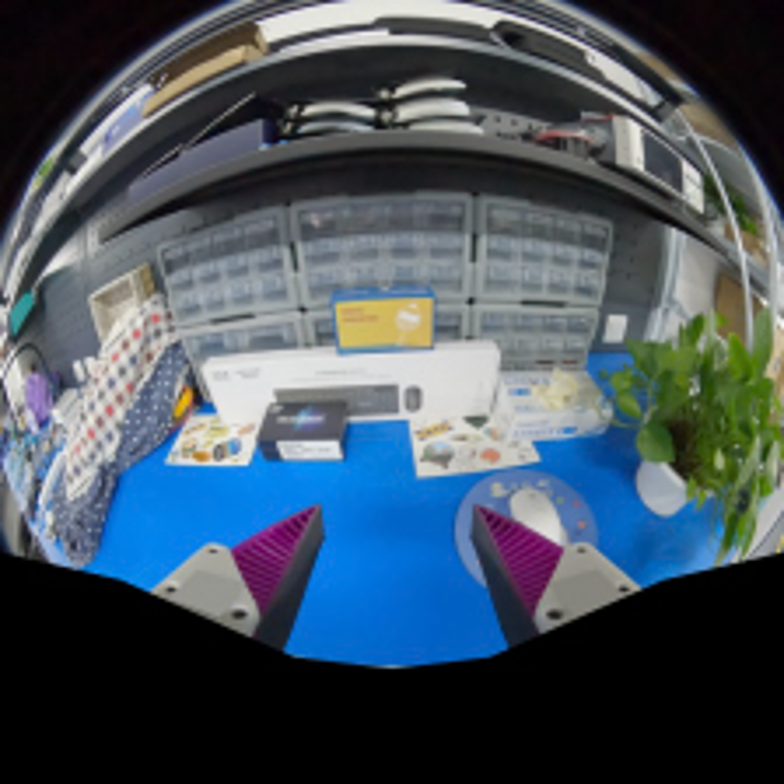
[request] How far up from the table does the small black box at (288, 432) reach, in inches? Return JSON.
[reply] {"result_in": 2.1}
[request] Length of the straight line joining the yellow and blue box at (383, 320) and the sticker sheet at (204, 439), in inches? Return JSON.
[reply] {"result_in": 16.7}
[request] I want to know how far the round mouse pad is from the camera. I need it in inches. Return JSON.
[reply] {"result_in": 14.1}
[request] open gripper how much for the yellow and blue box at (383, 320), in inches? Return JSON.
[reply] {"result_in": 3.8}
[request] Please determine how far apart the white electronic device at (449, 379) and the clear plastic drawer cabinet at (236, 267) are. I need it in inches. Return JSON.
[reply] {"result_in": 16.3}
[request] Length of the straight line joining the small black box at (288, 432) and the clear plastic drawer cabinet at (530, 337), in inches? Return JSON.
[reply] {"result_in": 18.2}
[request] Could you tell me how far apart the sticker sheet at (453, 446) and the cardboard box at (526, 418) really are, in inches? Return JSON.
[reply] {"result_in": 5.1}
